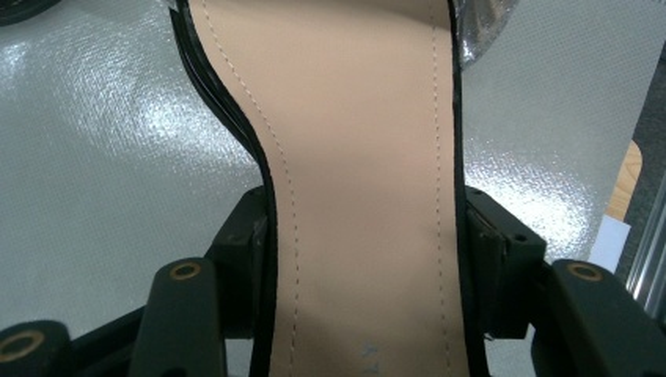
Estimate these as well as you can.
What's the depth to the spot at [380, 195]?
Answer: about 75 millimeters
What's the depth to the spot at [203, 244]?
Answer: about 289 millimeters
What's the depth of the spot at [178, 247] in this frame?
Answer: about 289 millimeters
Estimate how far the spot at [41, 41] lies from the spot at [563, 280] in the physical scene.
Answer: about 397 millimeters
